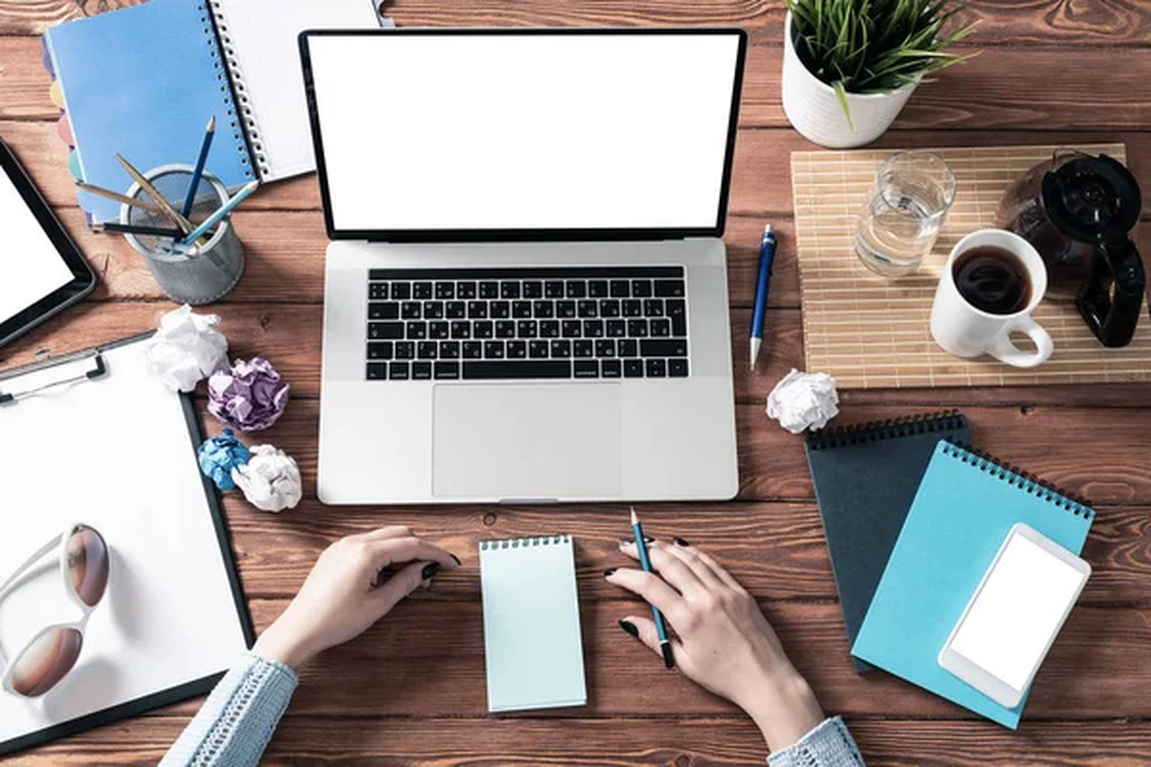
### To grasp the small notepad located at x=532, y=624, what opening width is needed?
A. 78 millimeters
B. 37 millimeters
A

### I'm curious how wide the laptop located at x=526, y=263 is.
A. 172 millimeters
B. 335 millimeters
B

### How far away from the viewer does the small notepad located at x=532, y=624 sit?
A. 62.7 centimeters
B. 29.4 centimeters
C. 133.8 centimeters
C

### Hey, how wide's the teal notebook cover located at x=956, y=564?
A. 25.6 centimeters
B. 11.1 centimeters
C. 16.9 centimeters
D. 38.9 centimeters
C

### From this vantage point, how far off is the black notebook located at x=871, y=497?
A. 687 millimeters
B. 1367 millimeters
B

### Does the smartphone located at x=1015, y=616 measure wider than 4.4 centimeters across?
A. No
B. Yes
B

